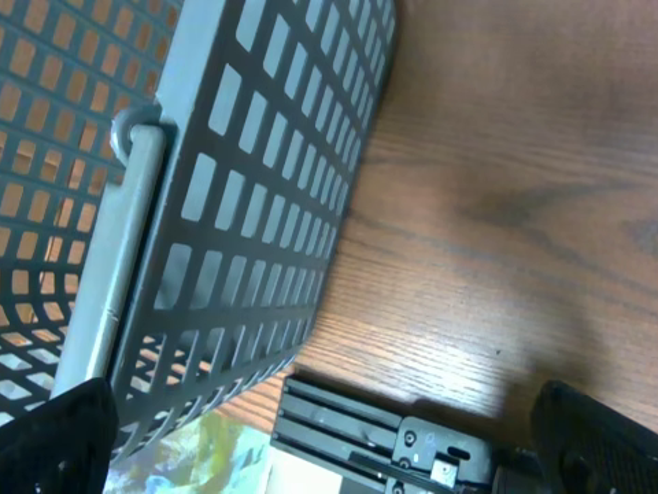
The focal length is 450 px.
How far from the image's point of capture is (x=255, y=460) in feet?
1.284

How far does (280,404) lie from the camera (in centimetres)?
37.8

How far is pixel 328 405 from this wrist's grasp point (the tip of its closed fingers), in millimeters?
288

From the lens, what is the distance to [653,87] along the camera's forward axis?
0.330 meters

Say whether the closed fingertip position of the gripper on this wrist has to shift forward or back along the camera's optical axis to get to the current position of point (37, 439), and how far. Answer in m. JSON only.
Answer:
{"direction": "back", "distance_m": 0.021}

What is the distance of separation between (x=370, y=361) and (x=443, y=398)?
0.064 meters

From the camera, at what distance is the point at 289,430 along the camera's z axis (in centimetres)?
37.0

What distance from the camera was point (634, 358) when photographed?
1.021ft

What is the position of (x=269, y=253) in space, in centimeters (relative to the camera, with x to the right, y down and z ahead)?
(-3.2, 0.3, 23.7)

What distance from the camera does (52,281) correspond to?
0.346 m

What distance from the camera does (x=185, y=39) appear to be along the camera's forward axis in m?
0.135

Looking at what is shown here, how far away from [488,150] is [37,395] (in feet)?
1.160

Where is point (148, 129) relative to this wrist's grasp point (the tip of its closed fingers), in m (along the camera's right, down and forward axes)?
(-0.049, -0.068, 0.033)

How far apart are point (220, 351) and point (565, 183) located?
0.933 ft

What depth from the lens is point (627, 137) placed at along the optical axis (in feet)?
1.088

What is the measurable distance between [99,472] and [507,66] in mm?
391

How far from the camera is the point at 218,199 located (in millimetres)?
166

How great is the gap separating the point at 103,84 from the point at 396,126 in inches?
9.42

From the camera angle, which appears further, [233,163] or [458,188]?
[458,188]

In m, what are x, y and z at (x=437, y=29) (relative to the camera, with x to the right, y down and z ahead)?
(0.096, -0.192, 0.395)

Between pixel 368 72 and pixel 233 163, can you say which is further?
pixel 368 72

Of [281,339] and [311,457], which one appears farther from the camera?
[311,457]

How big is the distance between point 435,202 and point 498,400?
162 millimetres

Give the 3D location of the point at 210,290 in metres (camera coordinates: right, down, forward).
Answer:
(-0.049, 0.018, 0.182)

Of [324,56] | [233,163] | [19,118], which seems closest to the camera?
[233,163]

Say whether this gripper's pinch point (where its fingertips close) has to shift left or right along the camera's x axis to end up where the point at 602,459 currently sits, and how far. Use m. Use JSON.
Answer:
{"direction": "right", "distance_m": 0.048}

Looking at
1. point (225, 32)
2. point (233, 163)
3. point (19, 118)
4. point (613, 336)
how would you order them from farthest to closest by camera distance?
1. point (613, 336)
2. point (19, 118)
3. point (233, 163)
4. point (225, 32)
